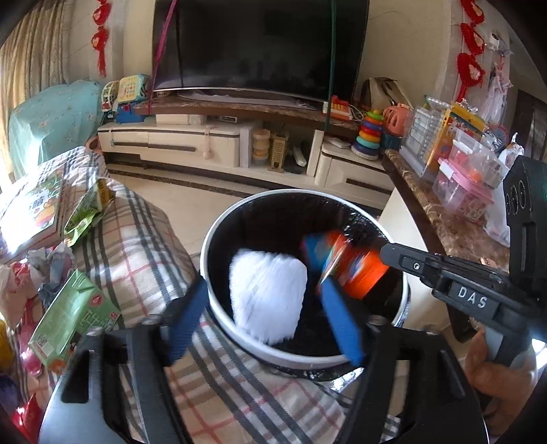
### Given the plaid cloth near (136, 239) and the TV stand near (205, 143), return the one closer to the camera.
The plaid cloth is closer to the camera.

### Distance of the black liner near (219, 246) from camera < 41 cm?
yep

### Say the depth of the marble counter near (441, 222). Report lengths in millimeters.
The camera is 347 mm from the marble counter near (441, 222).

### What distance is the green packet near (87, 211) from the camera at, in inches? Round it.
It's 8 in away.

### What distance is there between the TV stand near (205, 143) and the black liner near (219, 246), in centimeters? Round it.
My estimate is 96 cm.

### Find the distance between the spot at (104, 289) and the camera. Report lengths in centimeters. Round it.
The spot at (104, 289) sits about 15 cm away.

